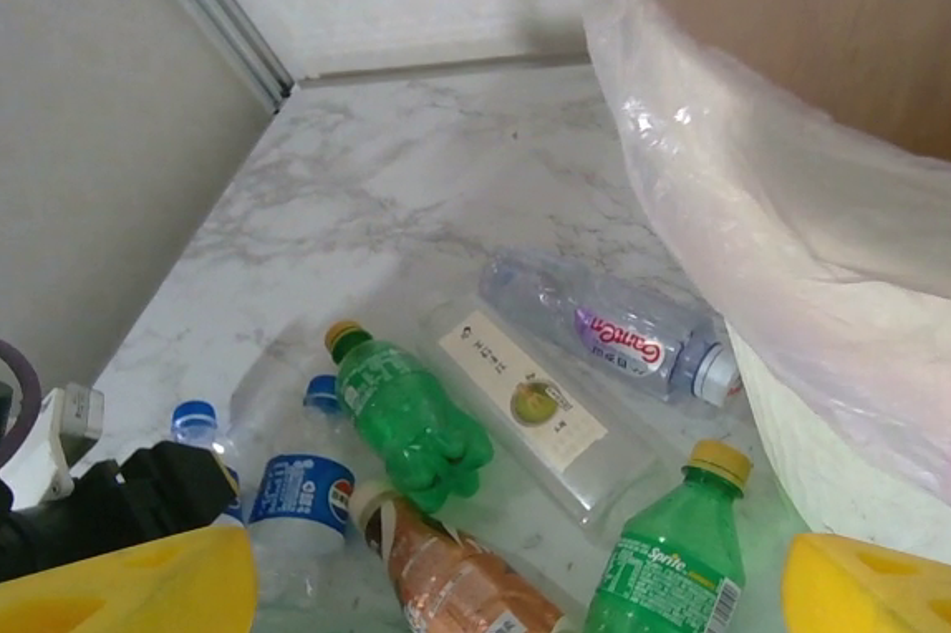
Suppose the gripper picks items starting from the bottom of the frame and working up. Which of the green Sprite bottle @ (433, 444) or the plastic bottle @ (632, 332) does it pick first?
the green Sprite bottle
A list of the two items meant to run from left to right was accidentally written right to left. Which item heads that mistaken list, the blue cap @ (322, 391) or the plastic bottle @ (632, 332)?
the plastic bottle
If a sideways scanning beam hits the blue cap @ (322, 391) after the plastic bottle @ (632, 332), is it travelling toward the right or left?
left
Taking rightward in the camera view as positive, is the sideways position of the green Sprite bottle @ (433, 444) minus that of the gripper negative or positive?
negative
